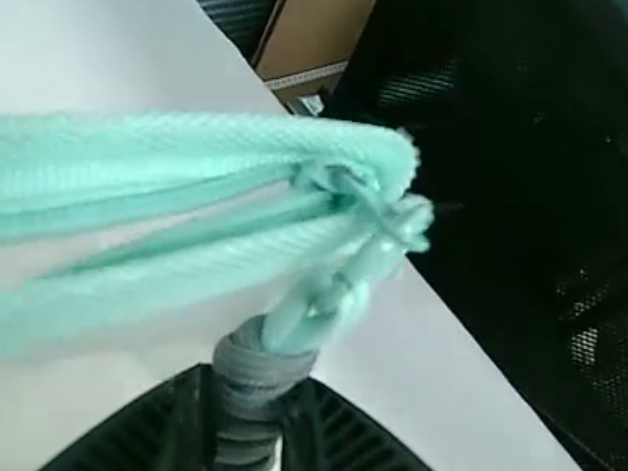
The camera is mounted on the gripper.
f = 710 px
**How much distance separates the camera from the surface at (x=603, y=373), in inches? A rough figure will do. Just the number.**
19

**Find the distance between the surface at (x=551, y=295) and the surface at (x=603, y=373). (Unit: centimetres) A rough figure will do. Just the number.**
6

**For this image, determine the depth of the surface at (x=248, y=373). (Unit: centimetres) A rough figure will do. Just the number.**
13

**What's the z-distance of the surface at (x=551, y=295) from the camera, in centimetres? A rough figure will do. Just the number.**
48

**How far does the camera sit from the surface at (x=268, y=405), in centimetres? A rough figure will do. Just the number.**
13

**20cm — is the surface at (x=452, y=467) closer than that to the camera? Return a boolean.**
False

